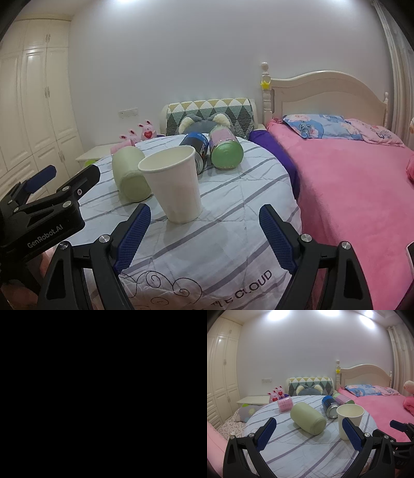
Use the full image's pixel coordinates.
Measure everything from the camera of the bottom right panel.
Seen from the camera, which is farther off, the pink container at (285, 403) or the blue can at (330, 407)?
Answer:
The pink container.
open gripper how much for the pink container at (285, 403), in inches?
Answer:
2.8 in.
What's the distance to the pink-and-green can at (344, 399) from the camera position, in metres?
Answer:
0.323 m.
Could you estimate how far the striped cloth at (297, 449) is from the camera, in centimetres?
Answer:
15.7 cm.
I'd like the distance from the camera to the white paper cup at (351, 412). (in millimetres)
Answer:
198 mm.
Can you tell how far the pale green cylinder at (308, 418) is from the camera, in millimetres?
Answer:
208 mm.
